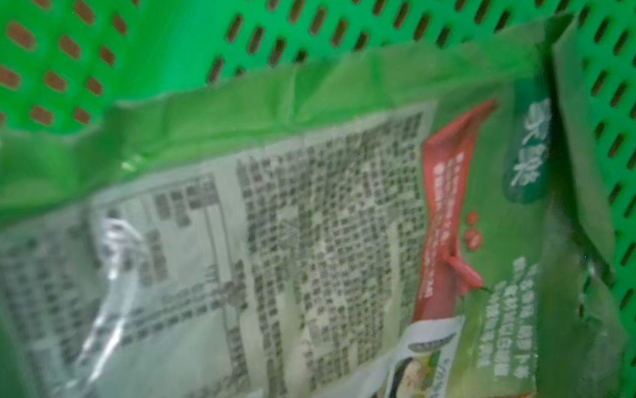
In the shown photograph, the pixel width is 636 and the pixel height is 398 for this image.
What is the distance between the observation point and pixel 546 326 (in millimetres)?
131

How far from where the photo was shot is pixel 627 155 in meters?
0.141

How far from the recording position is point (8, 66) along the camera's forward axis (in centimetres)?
6.8

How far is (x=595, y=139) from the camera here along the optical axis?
13.7 cm

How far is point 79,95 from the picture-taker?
3.47 inches

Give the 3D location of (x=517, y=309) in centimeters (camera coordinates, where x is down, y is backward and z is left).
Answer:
(3.0, -12.6, -5.5)

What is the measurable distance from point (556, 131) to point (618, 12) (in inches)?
1.56

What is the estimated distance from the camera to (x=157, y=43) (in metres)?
0.105

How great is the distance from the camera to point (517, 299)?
0.413 feet

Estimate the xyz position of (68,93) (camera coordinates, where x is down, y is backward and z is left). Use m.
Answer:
(-0.022, -0.085, 0.057)

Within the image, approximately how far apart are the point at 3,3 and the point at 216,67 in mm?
54

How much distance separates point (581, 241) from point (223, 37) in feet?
0.376

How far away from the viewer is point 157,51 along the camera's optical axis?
105mm

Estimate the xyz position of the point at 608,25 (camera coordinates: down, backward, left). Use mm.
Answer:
(-44, -139, -79)

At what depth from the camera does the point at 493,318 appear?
0.123m
